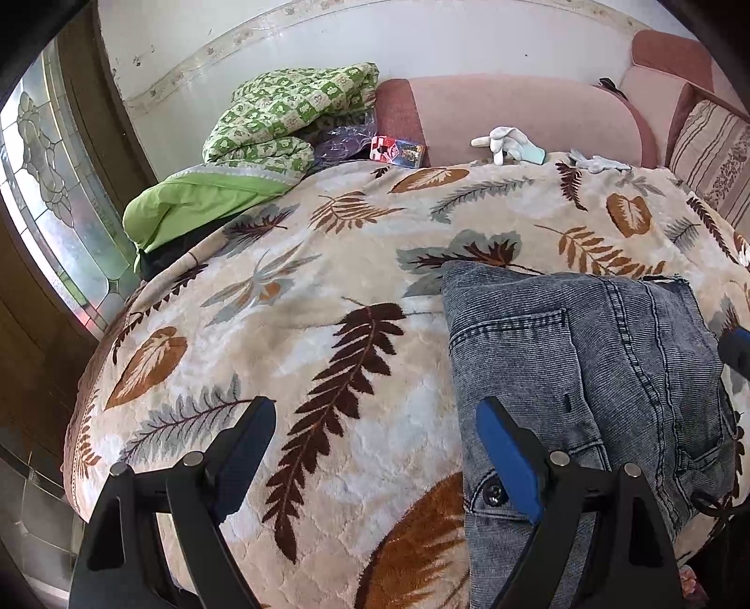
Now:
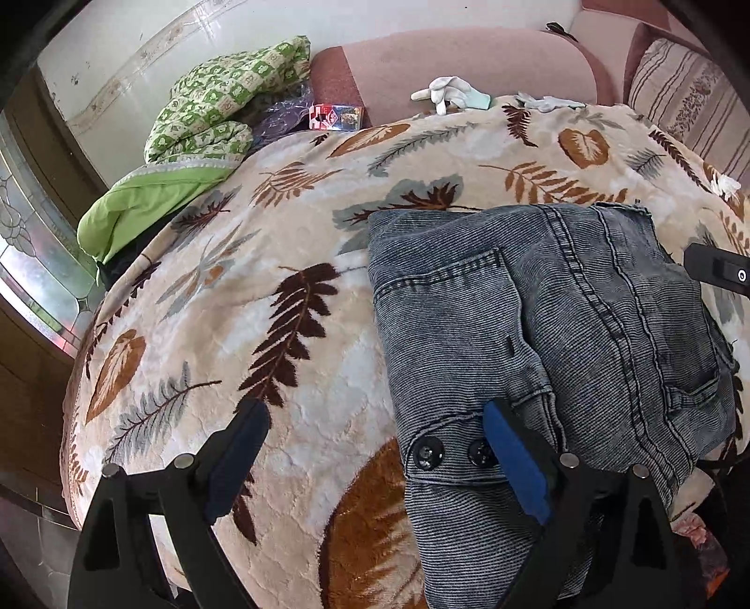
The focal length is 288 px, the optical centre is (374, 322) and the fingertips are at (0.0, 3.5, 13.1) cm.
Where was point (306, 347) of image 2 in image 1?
[370, 382]
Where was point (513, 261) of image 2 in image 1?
[575, 323]
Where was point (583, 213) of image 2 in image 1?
[634, 288]
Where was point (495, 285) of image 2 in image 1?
[559, 345]
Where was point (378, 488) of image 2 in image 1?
[430, 520]
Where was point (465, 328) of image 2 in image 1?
[531, 380]
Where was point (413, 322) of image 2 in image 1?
[487, 371]
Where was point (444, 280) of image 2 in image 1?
[515, 330]
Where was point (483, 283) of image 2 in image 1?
[549, 340]
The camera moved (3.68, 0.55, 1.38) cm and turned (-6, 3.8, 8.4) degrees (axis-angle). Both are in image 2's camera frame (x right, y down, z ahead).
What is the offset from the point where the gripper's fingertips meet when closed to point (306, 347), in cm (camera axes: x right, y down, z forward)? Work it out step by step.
In image 1: (370, 382)
Lens distortion: small
With the camera's turn undone = (370, 382) rotated by (6, -3.8, -8.4) degrees = (358, 353)
Disparity in x = 358 - 306 = 52 px
Pixels from centre = 358 - 374 = -16 px
Depth = (focal length · move right - pixels from centre · move ahead) / disparity = (288 · 3.68 - (-16) · 1.38) / 52 = (1059.84 - (-22.08)) / 52 = 1081.92 / 52 = 20.8 cm
Right of the camera = (x - centre x) · depth / focal length = (306 - 374) · 20.8 / 288 = -4.9 cm
Down from the camera = (y - centre y) · depth / focal length = (347 - 322) · 20.8 / 288 = 1.8 cm
From the fingertips = (right, down, depth) - fingertips = (-4.9, 1.8, 20.8) - (0.0, 3.5, 13.1) = (-4.9, -1.7, 7.7) cm
Would the fingertips close on that exact spot? no
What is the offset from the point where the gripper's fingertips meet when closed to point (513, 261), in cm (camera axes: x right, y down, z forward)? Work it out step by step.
In image 1: (575, 323)
Lens distortion: too large to triangulate
Estimated depth ≈ 14.1 cm
Right of the camera ≈ 7.6 cm
Down from the camera ≈ -3.3 cm
From the fingertips = (right, down, depth) - fingertips = (7.6, -3.3, 14.1) - (0.0, 3.5, 13.1) = (7.6, -6.8, 1.0) cm
Would the fingertips close on that exact spot? no
